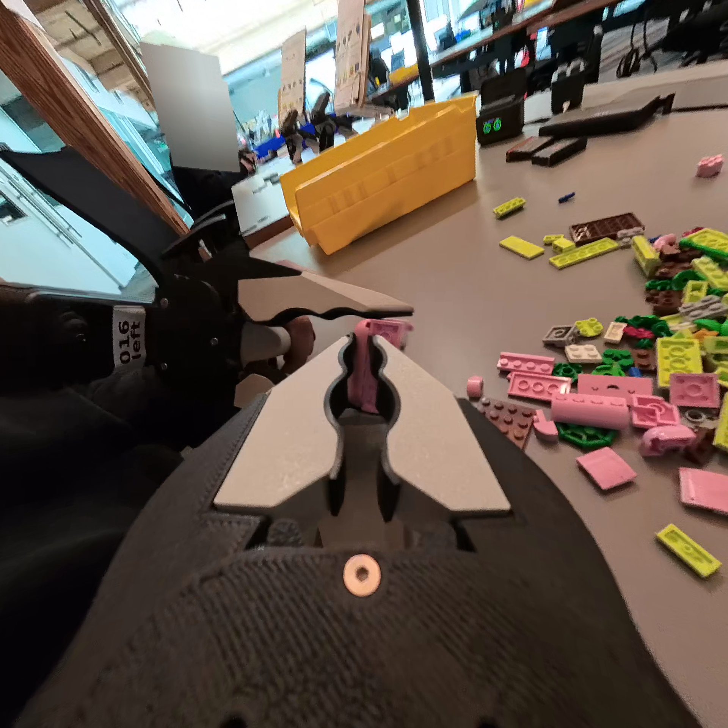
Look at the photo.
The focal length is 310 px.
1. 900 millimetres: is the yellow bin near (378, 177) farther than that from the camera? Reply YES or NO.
NO
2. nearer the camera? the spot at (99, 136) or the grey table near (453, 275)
The grey table near (453, 275)
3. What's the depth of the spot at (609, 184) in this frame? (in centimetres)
33 centimetres
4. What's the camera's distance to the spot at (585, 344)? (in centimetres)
20 centimetres
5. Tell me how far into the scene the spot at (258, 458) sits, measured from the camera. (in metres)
0.07 metres
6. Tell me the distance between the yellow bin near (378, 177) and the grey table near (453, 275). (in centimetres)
22 centimetres
